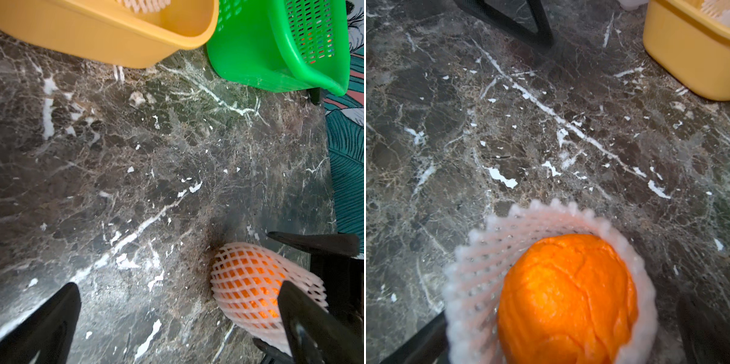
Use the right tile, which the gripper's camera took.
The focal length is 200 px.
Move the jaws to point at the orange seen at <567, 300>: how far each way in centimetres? left: 0.4 centimetres, up: 1.6 centimetres
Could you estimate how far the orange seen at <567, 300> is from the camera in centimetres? 7.9 centimetres
